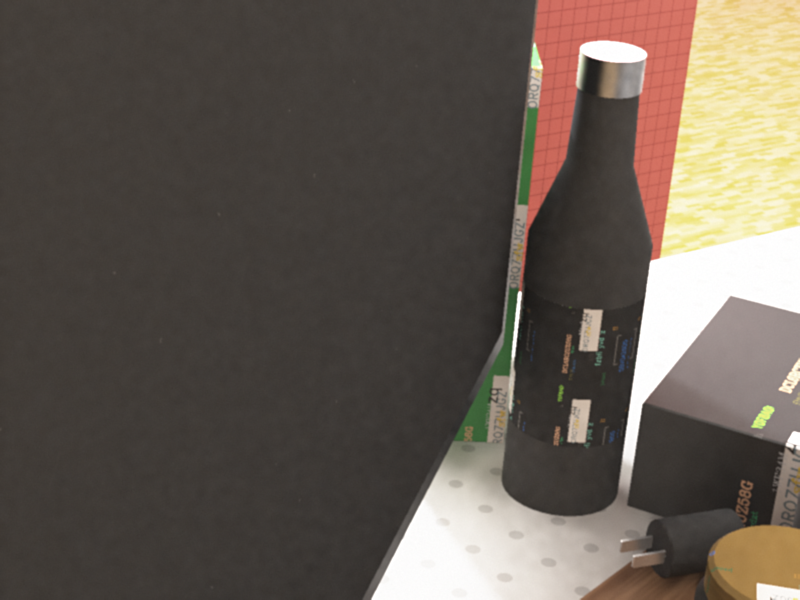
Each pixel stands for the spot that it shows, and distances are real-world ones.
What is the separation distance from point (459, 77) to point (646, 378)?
388 mm

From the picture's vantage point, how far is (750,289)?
1.092 metres

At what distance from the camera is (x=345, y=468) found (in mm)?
561

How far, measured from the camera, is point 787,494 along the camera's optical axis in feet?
2.634

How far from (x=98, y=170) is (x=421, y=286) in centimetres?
31.2

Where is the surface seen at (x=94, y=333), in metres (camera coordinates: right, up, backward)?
(-0.061, -0.007, -0.335)

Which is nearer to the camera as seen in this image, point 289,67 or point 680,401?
point 289,67

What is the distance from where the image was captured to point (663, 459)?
32.57 inches

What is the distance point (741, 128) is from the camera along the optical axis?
3354 millimetres

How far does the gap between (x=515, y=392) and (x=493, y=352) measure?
0.026 meters

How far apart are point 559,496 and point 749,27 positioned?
334.8 cm

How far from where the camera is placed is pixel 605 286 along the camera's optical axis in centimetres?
78.1

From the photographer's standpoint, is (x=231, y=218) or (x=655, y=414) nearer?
(x=231, y=218)

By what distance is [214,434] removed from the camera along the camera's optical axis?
0.420 metres

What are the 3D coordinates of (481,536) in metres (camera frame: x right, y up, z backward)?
(0.040, -0.115, -0.815)

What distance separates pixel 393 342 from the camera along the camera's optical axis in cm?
59.8

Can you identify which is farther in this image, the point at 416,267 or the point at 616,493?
the point at 616,493
